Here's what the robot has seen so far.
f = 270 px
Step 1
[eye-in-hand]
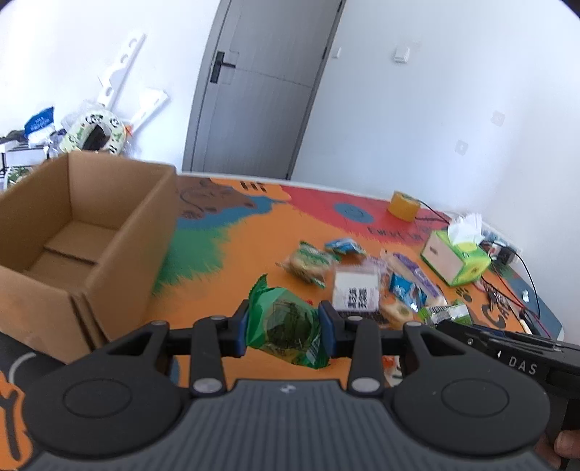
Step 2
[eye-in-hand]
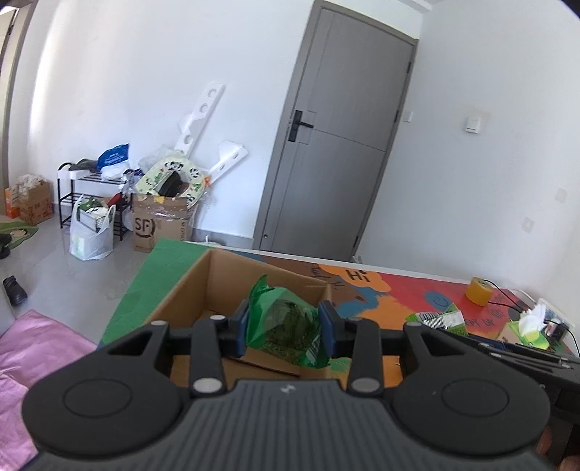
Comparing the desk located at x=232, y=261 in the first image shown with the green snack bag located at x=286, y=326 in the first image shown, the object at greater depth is the desk.
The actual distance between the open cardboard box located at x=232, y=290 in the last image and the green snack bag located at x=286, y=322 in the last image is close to 217 mm.
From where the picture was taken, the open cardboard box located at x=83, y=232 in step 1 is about 261 mm away.
